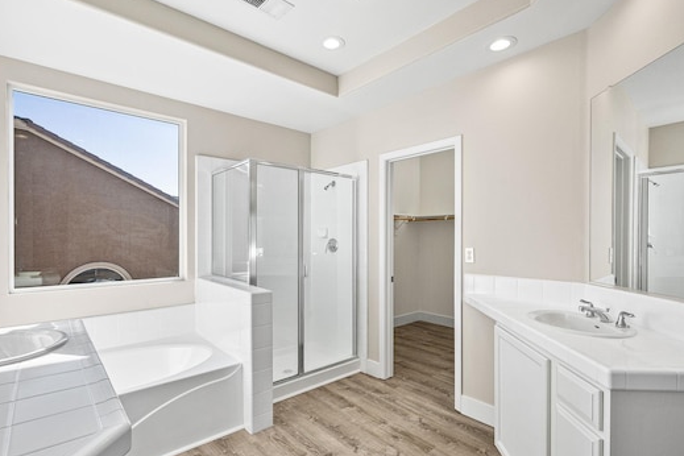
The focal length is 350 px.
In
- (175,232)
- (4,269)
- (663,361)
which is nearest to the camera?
(663,361)

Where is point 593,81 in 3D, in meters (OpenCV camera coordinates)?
(1.47, -0.85, 2.09)

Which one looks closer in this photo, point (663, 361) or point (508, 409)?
point (663, 361)

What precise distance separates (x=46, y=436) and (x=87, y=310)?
7.48 ft

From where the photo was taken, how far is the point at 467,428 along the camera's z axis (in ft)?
7.85

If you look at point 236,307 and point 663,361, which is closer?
point 663,361

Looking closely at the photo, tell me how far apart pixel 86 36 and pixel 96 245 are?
1.50m

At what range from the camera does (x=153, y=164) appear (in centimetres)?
307

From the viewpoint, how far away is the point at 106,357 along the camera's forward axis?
2.55 m

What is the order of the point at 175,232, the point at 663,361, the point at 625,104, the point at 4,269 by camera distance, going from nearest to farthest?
the point at 663,361 → the point at 625,104 → the point at 4,269 → the point at 175,232

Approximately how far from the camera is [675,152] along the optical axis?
1.57 meters

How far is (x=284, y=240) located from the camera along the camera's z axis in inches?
120

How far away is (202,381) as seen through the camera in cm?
223

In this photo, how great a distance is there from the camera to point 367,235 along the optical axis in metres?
3.47

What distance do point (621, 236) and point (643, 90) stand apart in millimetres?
725

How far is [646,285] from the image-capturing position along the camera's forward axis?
1.69 m

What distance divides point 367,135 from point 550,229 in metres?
1.87

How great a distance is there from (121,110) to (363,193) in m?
2.18

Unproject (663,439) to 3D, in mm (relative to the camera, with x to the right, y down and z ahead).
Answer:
(1075, 709, 1154)

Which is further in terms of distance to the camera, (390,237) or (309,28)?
(390,237)

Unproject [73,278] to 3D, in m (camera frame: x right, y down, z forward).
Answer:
(-2.06, 0.39, 2.64)

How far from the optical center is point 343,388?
3.07 metres

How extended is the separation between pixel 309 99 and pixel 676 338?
2850 mm
